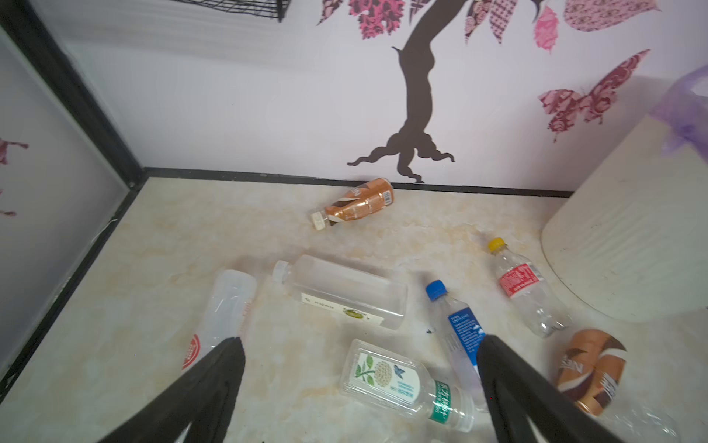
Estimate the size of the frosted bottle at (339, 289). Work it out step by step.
Real span ≈ 20.2 cm
Edge pixels: (273, 270), (405, 309)
Span in the image = √((405 − 273)² + (309 − 270)²) = 138 px
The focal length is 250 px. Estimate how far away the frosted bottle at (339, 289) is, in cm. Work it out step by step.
Distance from the camera = focal length × real span ÷ span in the image = 250 × 20.2 ÷ 138 = 36.6 cm
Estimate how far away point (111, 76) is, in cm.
40.8
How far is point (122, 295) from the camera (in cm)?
36.8
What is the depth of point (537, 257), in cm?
50.0
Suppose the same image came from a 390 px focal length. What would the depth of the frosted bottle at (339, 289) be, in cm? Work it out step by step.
Distance from the camera = focal length × real span ÷ span in the image = 390 × 20.2 ÷ 138 = 57.1 cm
